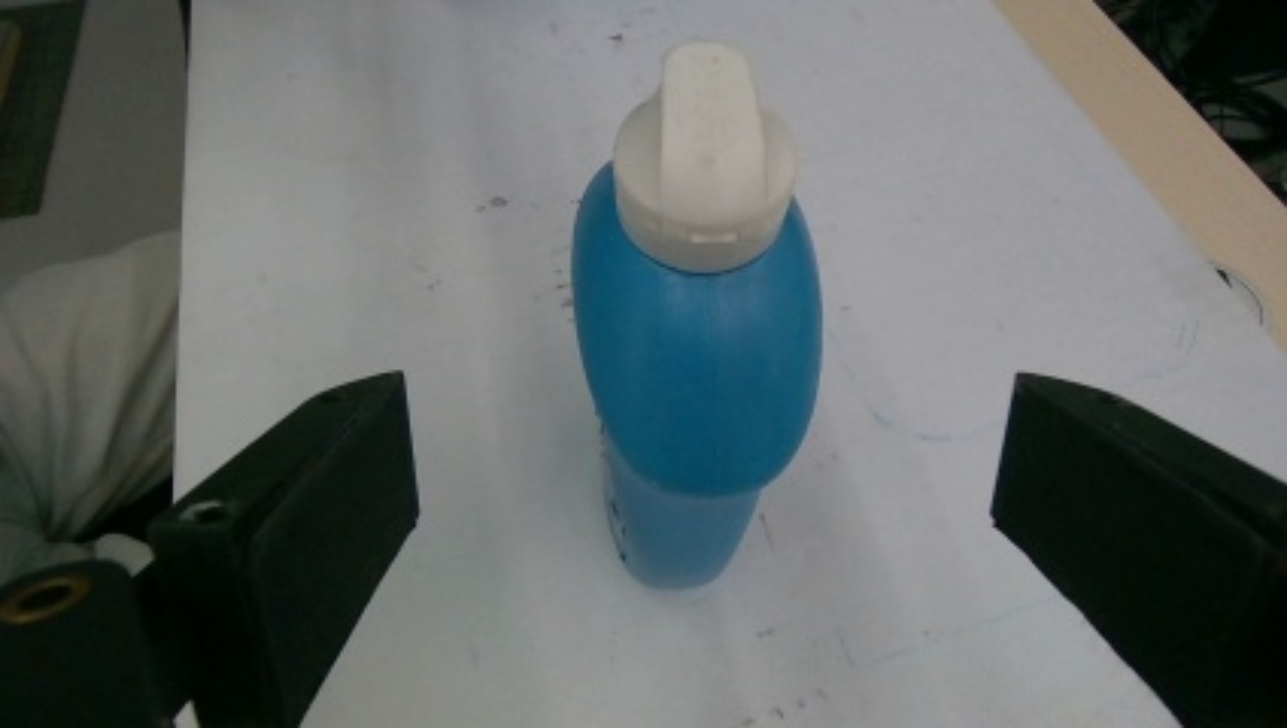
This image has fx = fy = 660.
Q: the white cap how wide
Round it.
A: 3cm
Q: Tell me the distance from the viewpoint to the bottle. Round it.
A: 12cm
